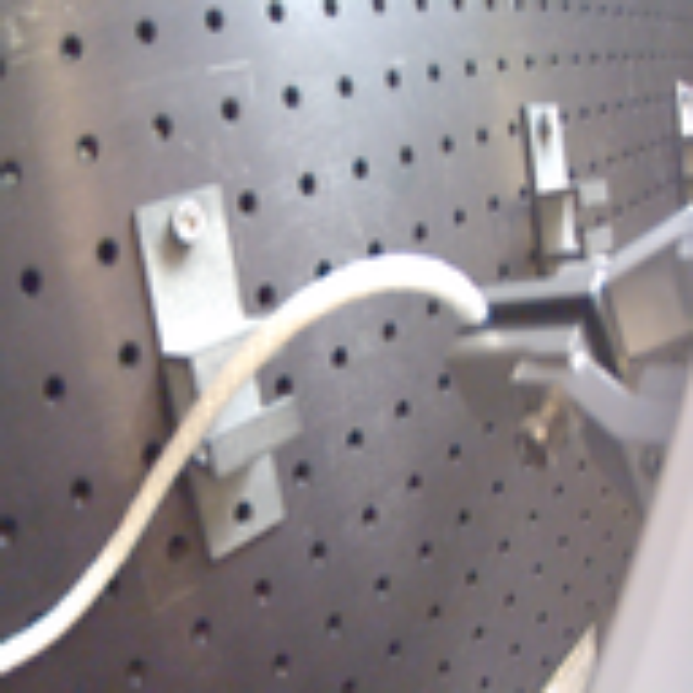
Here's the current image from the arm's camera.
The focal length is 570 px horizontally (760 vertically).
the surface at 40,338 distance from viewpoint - 14.7 cm
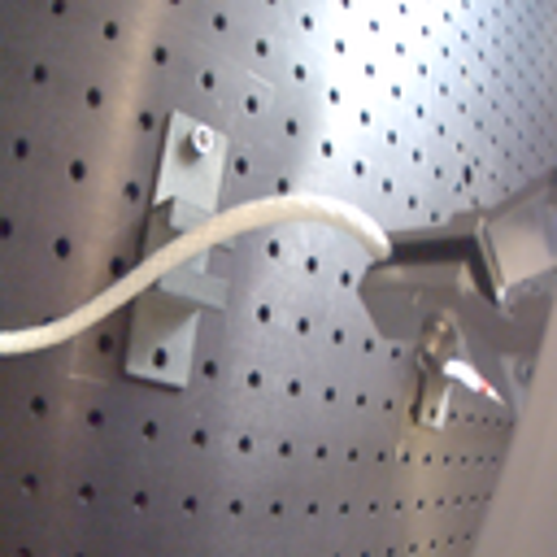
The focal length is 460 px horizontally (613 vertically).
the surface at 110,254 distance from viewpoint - 18.0 cm
